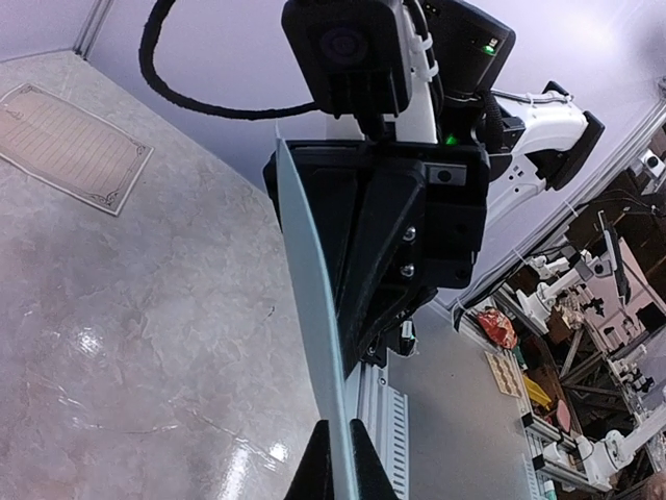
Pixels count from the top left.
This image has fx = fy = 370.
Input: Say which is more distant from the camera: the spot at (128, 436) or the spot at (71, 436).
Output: The spot at (128, 436).
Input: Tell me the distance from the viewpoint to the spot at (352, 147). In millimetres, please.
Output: ~156 millimetres.
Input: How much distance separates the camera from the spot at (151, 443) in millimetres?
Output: ~245 millimetres.
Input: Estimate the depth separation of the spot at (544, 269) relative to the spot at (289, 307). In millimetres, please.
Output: ~678 millimetres.
